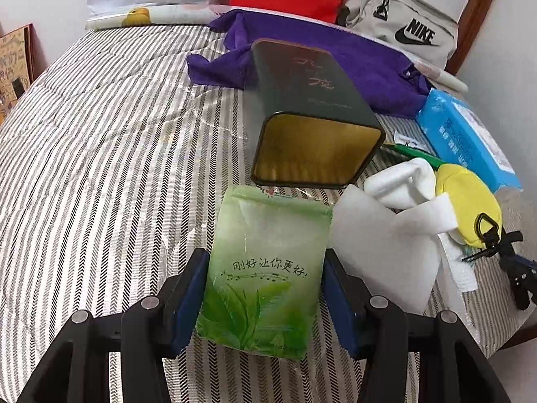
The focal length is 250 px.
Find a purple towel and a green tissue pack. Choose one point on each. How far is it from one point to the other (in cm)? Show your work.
Purple towel: at (384, 76), depth ≈ 35.1 cm
Green tissue pack: at (266, 259), depth ≈ 10.3 cm
Difference across the image ≈ 29.7 cm
Depth difference = 35.1 - 10.3 = 24.8 cm
Straight-line distance = √(difference across the image² + depth difference²) = √(29.7² + 24.8²) = 38.7 cm
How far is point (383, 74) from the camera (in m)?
0.357
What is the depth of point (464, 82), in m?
0.569
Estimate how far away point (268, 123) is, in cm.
13.0
